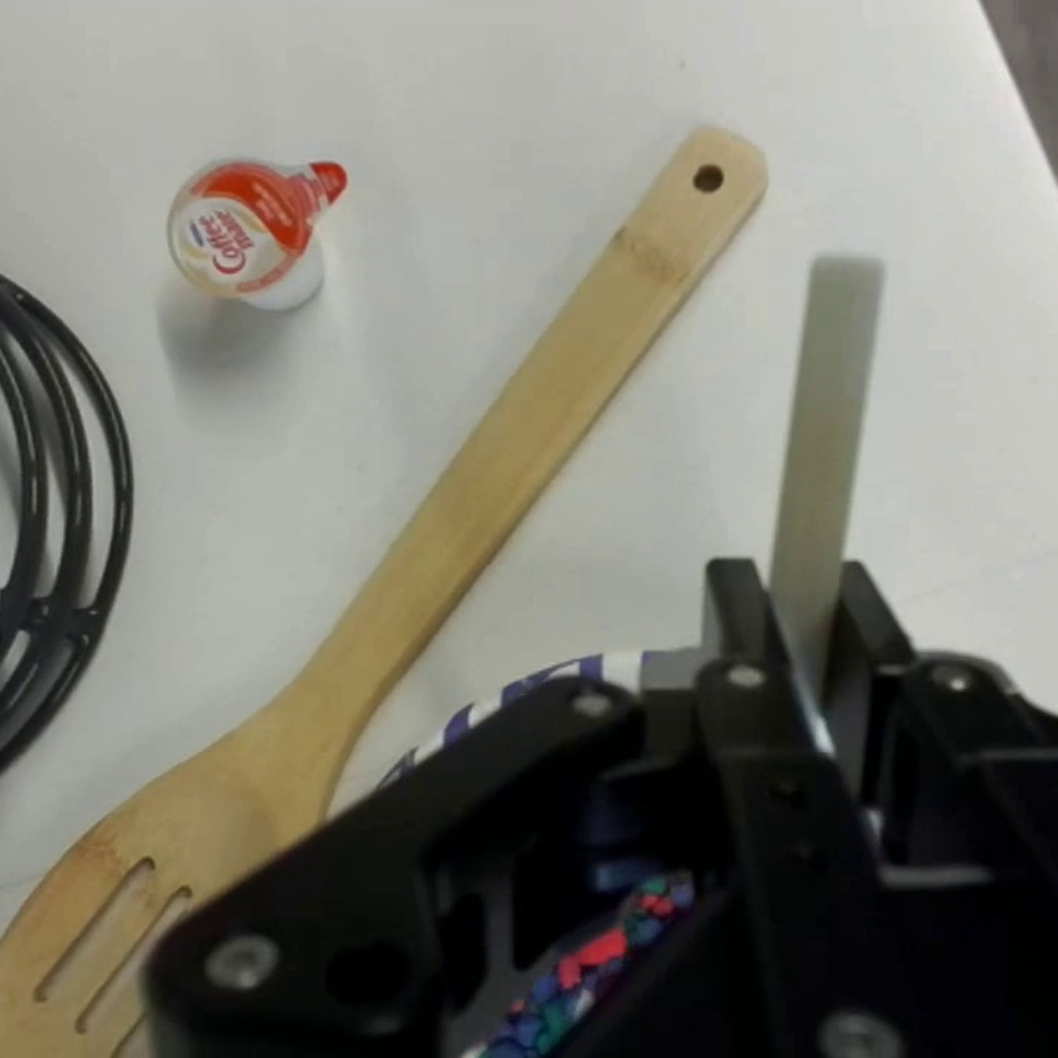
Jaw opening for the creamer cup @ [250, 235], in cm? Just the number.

3.8

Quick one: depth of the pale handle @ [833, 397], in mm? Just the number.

148

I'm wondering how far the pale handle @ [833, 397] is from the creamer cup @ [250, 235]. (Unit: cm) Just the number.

17.7

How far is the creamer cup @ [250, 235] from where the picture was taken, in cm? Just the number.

26.8

